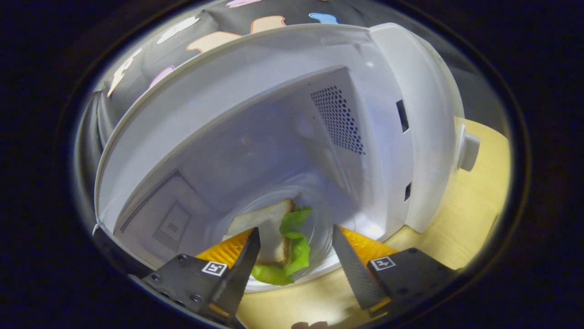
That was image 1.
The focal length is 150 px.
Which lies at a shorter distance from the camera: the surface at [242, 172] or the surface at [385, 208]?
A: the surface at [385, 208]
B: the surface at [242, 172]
A
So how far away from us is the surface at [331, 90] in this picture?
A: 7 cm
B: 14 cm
A
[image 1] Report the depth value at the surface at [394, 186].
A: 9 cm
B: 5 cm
A
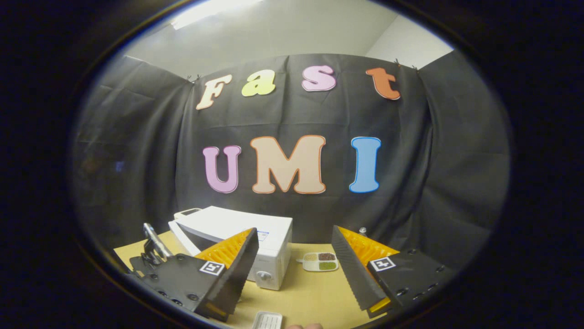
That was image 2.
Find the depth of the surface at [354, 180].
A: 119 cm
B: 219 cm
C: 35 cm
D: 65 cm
D
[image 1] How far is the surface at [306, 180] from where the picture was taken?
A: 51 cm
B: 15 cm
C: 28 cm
C
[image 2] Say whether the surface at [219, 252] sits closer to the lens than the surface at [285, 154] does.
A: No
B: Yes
B
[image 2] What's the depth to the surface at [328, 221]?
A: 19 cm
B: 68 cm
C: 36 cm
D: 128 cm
B
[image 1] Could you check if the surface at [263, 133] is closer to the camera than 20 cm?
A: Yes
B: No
B
